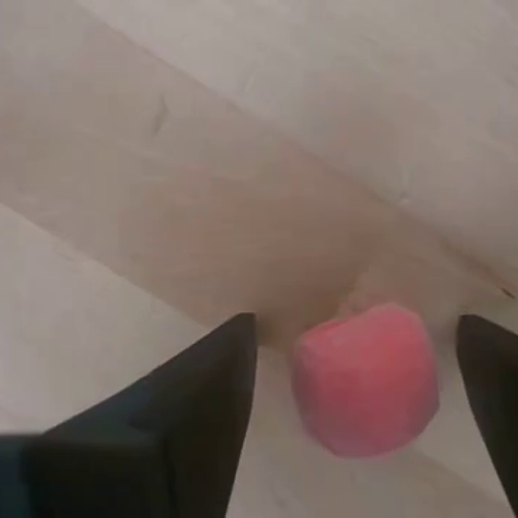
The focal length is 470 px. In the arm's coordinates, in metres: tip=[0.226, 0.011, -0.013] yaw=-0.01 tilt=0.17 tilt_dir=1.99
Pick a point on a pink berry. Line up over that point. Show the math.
Pink berry: pixel (366, 377)
Spot straight below the gripper: (368, 335)
Error right in the image ≈ -0.001 m
Error up in the image ≈ -0.012 m
Image right, in the arm's axes = (cos(yaw), sin(yaw)) = (cos(-0.01), sin(-0.01)) = (1.000, -0.010)
Image up, in the arm's axes = (-sin(yaw), cos(yaw)) = (0.010, 1.000)
Move = error right * image right + error up * image up = -0.001 * (1.000, -0.010) + (-0.012) * (0.010, 1.000) = (-0.001, -0.012) m
Target = tip + move = (0.226, 0.011) + (-0.001, -0.012) = (0.225, -0.001) m
Length of the move = sqrt((-0.001)^2 + (-0.012)^2) = 0.012 m
Lined up before the move (within 0.02 m)? 0.012 < 0.02, so yes
